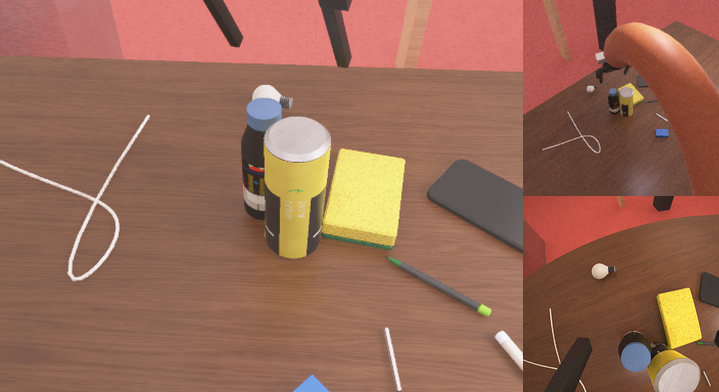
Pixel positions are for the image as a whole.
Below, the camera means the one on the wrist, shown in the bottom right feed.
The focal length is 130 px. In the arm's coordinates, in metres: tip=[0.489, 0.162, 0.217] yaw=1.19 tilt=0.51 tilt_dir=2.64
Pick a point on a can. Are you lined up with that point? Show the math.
Can: pixel (672, 373)
Spot straight below the gripper: (639, 330)
Offset right in the picture ~ 0.023 m
Offset up in the picture ~ -0.039 m
Picture right, in the arm's axes = (cos(yaw), sin(yaw)) = (cos(1.19), sin(1.19)) = (0.372, 0.928)
Picture up, in the arm's axes = (-sin(yaw), cos(yaw)) = (-0.928, 0.372)
Move = offset right * picture right + offset up * picture up = 0.023 * (0.372, 0.928) + (-0.039) * (-0.928, 0.372) = (0.045, 0.007) m
Target = tip + move = (0.489, 0.162) + (0.045, 0.007) = (0.534, 0.169) m
Length of the move = sqrt(0.045**2 + 0.007**2) = 0.046 m
Lined up (within 0.02 m)? 0.046 >= 0.02, so no
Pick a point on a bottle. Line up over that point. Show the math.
Bottle: pixel (634, 352)
Spot straight below the gripper: (639, 330)
Offset right in the picture ~ -0.013 m
Offset up in the picture ~ -0.016 m
Picture right, in the arm's axes = (cos(yaw), sin(yaw)) = (cos(1.19), sin(1.19)) = (0.372, 0.928)
Picture up, in the arm's axes = (-sin(yaw), cos(yaw)) = (-0.928, 0.372)
Move = offset right * picture right + offset up * picture up = -0.013 * (0.372, 0.928) + (-0.016) * (-0.928, 0.372) = (0.010, -0.018) m
Target = tip + move = (0.489, 0.162) + (0.010, -0.018) = (0.499, 0.144) m
Length of the move = sqrt(0.010**2 + (-0.018)**2) = 0.021 m
Lined up before the move (within 0.02 m)? 0.021 >= 0.02, so no
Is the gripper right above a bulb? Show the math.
Bulb: pixel (601, 271)
Spot straight below the gripper: (639, 330)
Offset right in the picture ~ -0.070 m
Offset up in the picture ~ 0.113 m
Picture right, in the arm's axes = (cos(yaw), sin(yaw)) = (cos(1.19), sin(1.19)) = (0.372, 0.928)
Picture up, in the arm's axes = (-sin(yaw), cos(yaw)) = (-0.928, 0.372)
Move = offset right * picture right + offset up * picture up = -0.070 * (0.372, 0.928) + 0.113 * (-0.928, 0.372) = (-0.131, -0.023) m
Target = tip + move = (0.489, 0.162) + (-0.131, -0.023) = (0.358, 0.139) m
Length of the move = sqrt((-0.131)**2 + (-0.023)**2) = 0.133 m
Lined up (within 0.02 m)? 0.133 >= 0.02, so no
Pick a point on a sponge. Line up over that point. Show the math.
Sponge: pixel (679, 317)
Spot straight below the gripper: (639, 330)
Offset right in the picture ~ 0.073 m
Offset up in the picture ~ 0.020 m
Picture right, in the arm's axes = (cos(yaw), sin(yaw)) = (cos(1.19), sin(1.19)) = (0.372, 0.928)
Picture up, in the arm's axes = (-sin(yaw), cos(yaw)) = (-0.928, 0.372)
Move = offset right * picture right + offset up * picture up = 0.073 * (0.372, 0.928) + 0.020 * (-0.928, 0.372) = (0.009, 0.075) m
Target = tip + move = (0.489, 0.162) + (0.009, 0.075) = (0.498, 0.237) m
Length of the move = sqrt(0.009**2 + 0.075**2) = 0.076 m
Lined up before the move (within 0.02 m)? 0.076 >= 0.02, so no
